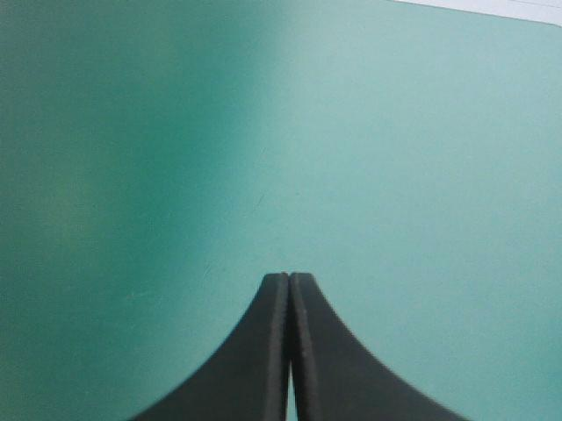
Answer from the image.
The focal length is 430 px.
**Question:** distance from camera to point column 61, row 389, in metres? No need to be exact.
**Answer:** Maybe 0.32 m.

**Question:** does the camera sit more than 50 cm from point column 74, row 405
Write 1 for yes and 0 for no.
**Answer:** 0

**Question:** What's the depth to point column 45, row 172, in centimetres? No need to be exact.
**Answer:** That's 43 cm.

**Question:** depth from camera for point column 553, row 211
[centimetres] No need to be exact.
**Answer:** Point column 553, row 211 sits about 44 cm away.

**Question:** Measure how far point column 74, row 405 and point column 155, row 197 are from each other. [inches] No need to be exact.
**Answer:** 7 in or so.

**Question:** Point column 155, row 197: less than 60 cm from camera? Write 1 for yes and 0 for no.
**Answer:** 1

